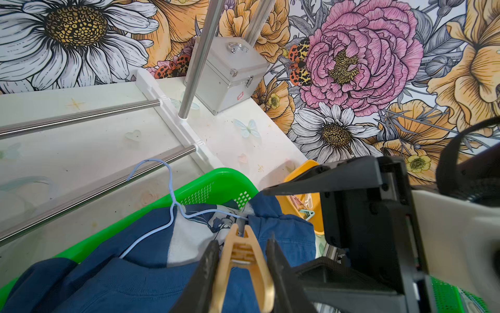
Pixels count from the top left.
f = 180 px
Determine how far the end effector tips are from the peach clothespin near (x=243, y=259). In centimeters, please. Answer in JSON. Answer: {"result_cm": 0.6}
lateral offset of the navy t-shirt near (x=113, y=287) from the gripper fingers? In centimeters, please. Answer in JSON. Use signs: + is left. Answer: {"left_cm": 13.4}
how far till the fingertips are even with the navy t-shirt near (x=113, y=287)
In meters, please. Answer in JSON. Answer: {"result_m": 0.039}
